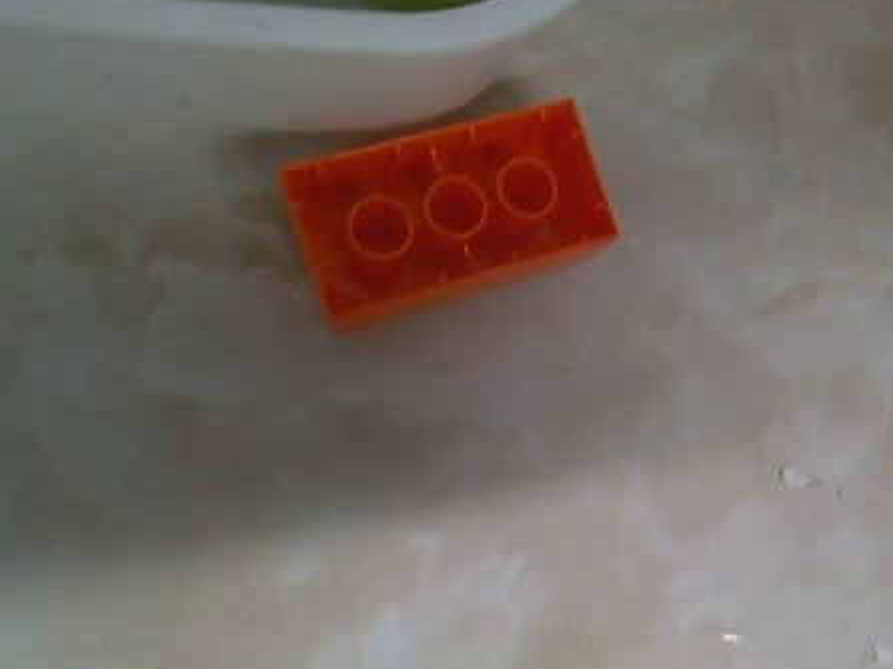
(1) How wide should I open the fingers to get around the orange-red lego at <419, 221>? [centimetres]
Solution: About 3.3 cm across.
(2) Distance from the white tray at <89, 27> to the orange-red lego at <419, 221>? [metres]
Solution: That's roughly 0.069 m.
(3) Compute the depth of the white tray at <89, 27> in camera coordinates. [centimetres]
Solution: The camera is 10.2 cm from the white tray at <89, 27>.
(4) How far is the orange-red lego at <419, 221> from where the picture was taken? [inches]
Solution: Roughly 6.4 in from the viewpoint.
